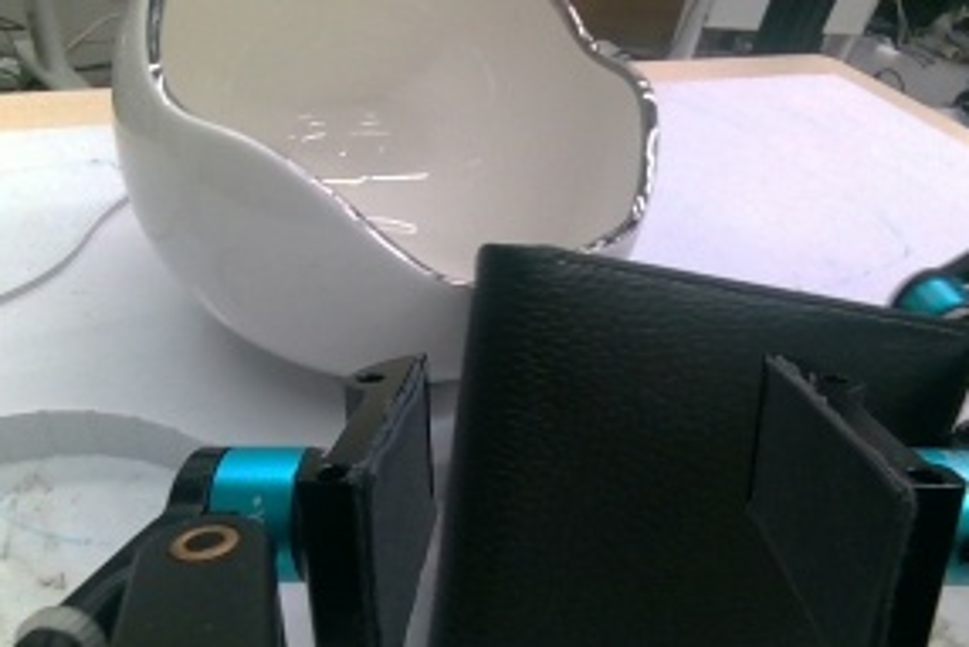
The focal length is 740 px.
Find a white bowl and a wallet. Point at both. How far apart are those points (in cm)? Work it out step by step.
White bowl: pixel (360, 137), depth: about 23.8 cm
Wallet: pixel (696, 540), depth: about 15.4 cm
Gap in the image plane: about 14.6 cm
Depth gap = 23.8 - 15.4 = 8.4 cm
Straight-line distance = sqrt(gap in the image plane^2 + depth gap^2) = sqrt(14.6^2 + 8.4^2) = 16.8 cm
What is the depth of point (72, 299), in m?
0.208
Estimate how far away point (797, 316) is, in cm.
14.6
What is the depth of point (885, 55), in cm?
310.2
